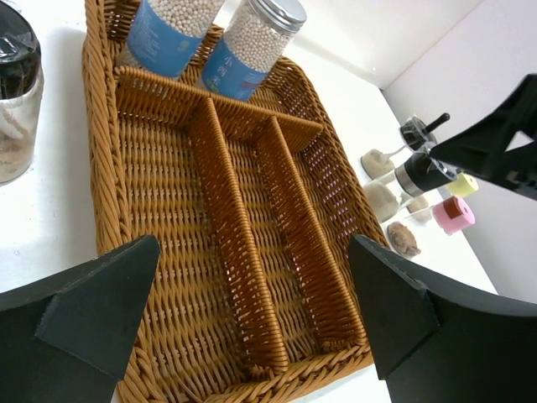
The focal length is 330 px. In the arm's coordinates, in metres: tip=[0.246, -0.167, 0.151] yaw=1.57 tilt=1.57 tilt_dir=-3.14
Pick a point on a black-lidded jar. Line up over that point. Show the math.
Black-lidded jar: pixel (21, 73)
Where the gripper would land: (152, 324)
Error right in the image: about -0.123 m
Error up in the image: about 0.080 m
Image right, in the arm's axes = (cos(yaw), sin(yaw)) = (cos(1.57), sin(1.57)) = (0.001, 1.000)
Image up, in the arm's axes = (-sin(yaw), cos(yaw)) = (-1.000, 0.001)
Move = error right * image right + error up * image up = -0.123 * (0.001, 1.000) + 0.080 * (-1.000, 0.001) = (-0.080, -0.123) m
Goal = tip + move = (0.246, -0.167) + (-0.080, -0.123) = (0.166, -0.290) m
Distance to move = sqrt((-0.080)^2 + (-0.123)^2) = 0.147 m
Already lined up (within 0.02 m)? 0.147 >= 0.02, so no
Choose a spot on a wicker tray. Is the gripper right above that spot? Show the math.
Wicker tray: pixel (224, 304)
Where the gripper would land: (152, 324)
Error right in the image: about 0.056 m
Error up in the image: about 0.029 m
Image right, in the arm's axes = (cos(yaw), sin(yaw)) = (cos(1.57), sin(1.57)) = (0.001, 1.000)
Image up, in the arm's axes = (-sin(yaw), cos(yaw)) = (-1.000, 0.001)
Move = error right * image right + error up * image up = 0.056 * (0.001, 1.000) + 0.029 * (-1.000, 0.001) = (-0.029, 0.056) m
Goal = tip + move = (0.246, -0.167) + (-0.029, 0.056) = (0.217, -0.111) m
Distance to move = sqrt((-0.029)^2 + 0.056^2) = 0.063 m
Lined up (within 0.02 m)? 0.063 >= 0.02, so no
